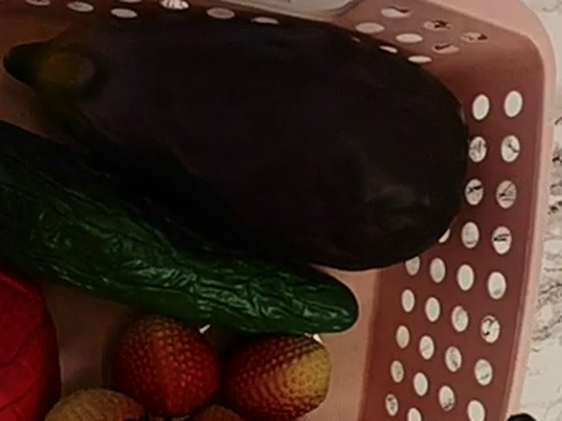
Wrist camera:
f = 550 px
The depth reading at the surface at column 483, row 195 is 7.0 in.
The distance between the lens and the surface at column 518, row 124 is 6.4 in.
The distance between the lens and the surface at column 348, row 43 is 6.2 in.
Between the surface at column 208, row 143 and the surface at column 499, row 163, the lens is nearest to the surface at column 208, row 143.
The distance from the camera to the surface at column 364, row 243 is 6.2 in.
